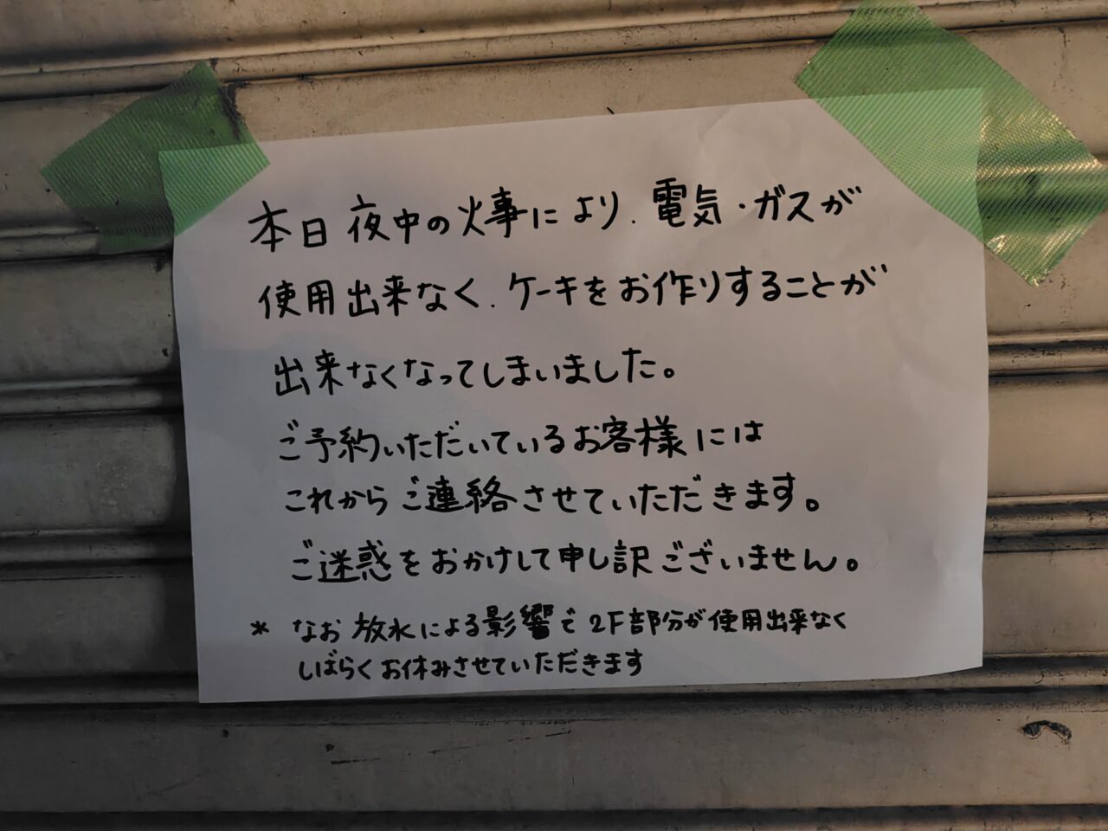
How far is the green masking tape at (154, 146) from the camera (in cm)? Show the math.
Edges: (73, 212), (232, 93)
Real span ≈ 7.4 cm
Span in the image = √((232 − 73)² + (212 − 93)²) = 199 px
Focal length ≈ 740 px
Distance from the camera = focal length × real span / span in the image = 740 × 7.4 / 199 = 27.5 cm
